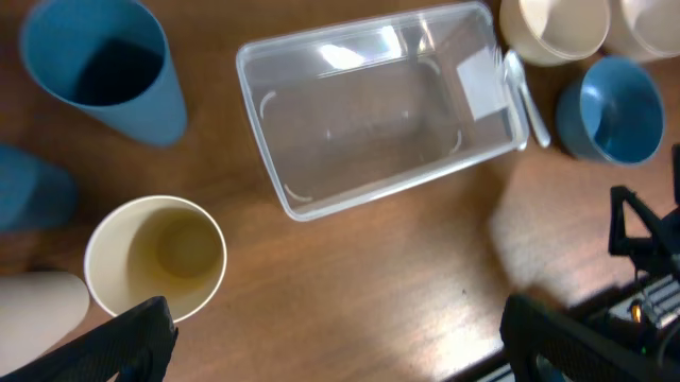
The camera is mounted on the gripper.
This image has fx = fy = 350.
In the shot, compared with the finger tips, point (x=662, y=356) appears lower.
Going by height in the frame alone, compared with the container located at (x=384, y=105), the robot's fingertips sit lower.
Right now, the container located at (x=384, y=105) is 16.6 in from the gripper tips.
